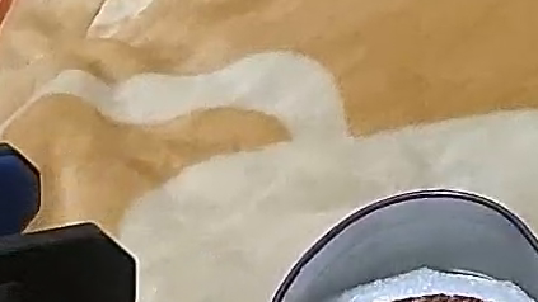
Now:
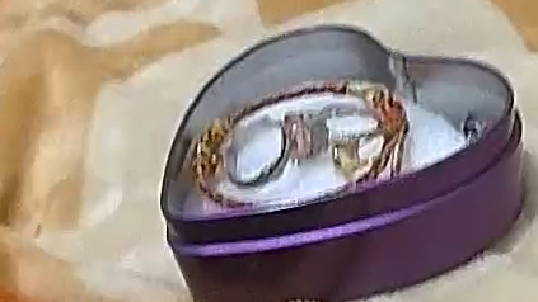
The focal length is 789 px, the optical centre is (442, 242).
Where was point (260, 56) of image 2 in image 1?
[360, 227]
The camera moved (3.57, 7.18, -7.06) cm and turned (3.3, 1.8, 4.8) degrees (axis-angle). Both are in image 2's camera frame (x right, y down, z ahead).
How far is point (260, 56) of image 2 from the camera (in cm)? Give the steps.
In image 1: (360, 227)
Lens distortion: too large to triangulate
Depth by eye ~ 25.1 cm
